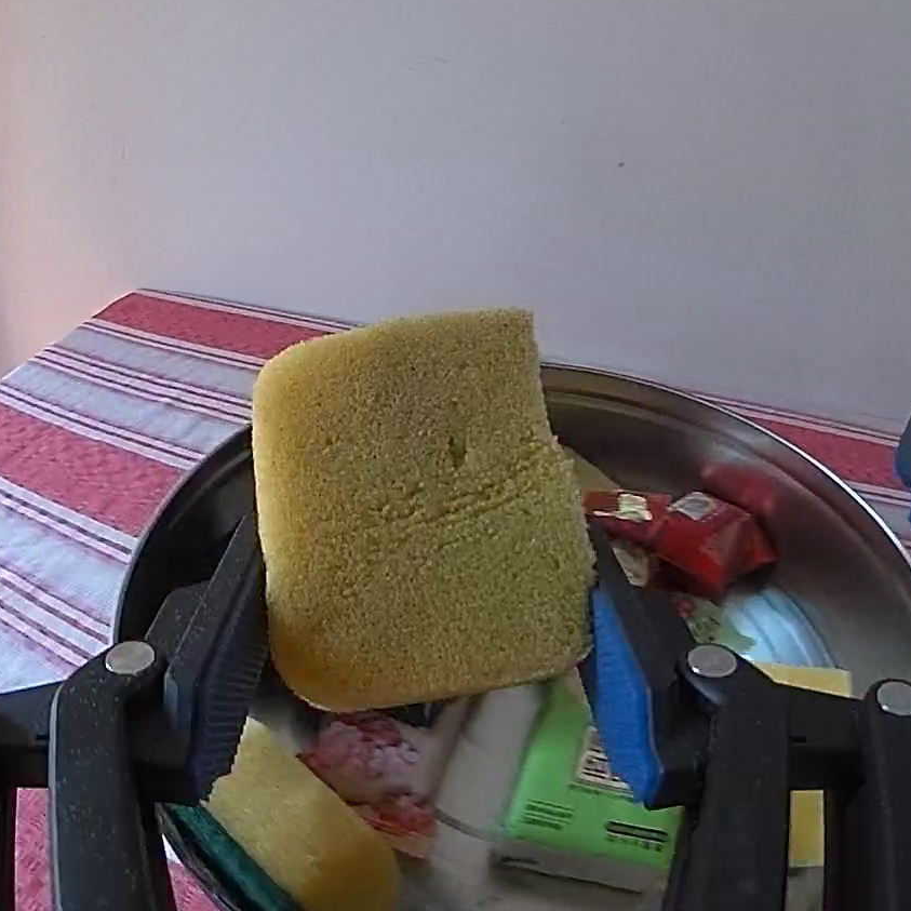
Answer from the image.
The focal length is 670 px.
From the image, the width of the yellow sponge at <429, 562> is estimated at 0.05 metres.
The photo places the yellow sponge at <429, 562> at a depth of 0.10 metres.
